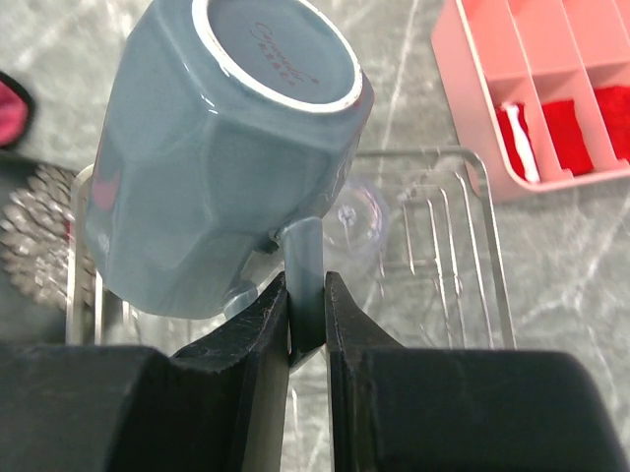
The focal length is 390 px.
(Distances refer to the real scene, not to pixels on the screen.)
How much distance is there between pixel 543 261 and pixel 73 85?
1.738 ft

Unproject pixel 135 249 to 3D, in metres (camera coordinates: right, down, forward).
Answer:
(-0.054, 0.004, 0.111)

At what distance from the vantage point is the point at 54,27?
1.335ft

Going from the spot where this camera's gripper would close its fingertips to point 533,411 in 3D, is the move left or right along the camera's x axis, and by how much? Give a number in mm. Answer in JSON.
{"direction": "right", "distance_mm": 23}

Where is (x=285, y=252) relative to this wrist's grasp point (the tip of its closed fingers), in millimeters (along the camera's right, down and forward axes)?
(-5, -13, -35)

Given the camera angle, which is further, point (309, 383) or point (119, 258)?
point (309, 383)

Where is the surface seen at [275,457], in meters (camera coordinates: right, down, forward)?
(-0.012, 0.055, 0.094)

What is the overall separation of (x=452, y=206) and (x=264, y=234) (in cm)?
34.5

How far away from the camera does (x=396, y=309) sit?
38.9cm

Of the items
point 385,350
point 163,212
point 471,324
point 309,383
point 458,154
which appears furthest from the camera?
point 471,324

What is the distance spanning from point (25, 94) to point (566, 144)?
0.54 meters

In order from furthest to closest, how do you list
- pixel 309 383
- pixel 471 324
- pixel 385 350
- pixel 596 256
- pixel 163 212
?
pixel 596 256 > pixel 471 324 > pixel 309 383 > pixel 163 212 > pixel 385 350

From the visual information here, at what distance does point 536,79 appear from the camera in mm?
381

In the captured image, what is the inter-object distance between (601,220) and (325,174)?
0.45m

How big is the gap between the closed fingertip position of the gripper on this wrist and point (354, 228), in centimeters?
13.7

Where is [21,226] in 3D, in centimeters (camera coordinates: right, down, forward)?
(-28.2, -0.7, 35.9)

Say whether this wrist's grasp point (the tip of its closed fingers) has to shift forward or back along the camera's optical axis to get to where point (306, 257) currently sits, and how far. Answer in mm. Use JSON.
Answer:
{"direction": "back", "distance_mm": 34}

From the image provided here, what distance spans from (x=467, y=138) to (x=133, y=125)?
0.37m

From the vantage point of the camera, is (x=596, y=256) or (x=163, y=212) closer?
(x=163, y=212)

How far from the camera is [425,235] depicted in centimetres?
40.6

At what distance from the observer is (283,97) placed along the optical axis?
0.292 ft

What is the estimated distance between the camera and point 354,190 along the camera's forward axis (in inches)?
11.26

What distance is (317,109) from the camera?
9.4cm

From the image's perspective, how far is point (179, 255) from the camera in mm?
108

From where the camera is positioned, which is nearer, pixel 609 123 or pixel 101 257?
pixel 101 257

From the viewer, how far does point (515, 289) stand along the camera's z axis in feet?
1.33

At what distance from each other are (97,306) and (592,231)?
51.1 cm
